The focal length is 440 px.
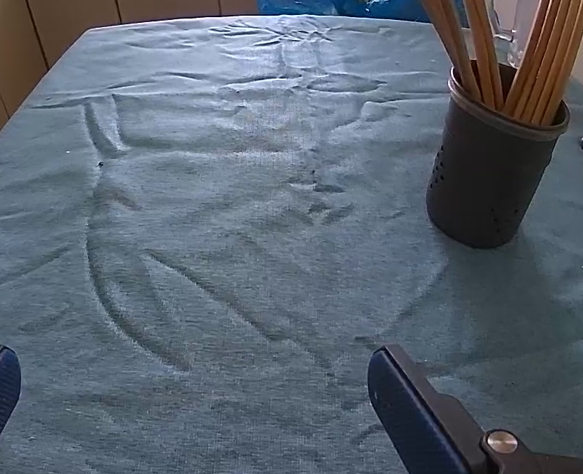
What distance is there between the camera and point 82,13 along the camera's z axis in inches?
52.19

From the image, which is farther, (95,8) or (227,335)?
(95,8)

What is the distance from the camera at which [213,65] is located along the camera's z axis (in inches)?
17.79

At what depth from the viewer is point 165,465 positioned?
0.591 ft

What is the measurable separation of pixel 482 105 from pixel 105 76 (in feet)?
1.310

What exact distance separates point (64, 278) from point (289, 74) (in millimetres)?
308

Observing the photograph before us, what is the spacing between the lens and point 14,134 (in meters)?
0.359

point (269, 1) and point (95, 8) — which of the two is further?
point (95, 8)

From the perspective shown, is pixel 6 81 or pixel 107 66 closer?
pixel 107 66

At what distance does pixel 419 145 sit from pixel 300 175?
11.5cm

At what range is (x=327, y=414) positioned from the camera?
8.10 inches

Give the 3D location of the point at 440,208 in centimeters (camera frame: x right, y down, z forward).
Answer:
(10.3, -1.9, 28.9)

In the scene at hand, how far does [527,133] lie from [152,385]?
0.242 meters

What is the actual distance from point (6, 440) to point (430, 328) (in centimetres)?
23.9

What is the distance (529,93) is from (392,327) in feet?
0.570

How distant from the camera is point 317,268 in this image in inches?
10.57

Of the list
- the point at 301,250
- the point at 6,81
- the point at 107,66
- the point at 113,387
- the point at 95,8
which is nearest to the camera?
the point at 113,387

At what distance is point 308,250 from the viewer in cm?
27.9

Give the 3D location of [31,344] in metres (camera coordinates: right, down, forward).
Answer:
(-0.147, 0.064, 0.214)

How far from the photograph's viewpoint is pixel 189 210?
297 millimetres

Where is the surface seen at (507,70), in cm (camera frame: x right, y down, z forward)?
(15.4, -10.9, 26.1)

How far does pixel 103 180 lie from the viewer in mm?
315

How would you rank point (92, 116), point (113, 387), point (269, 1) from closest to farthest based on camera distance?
point (113, 387) < point (92, 116) < point (269, 1)
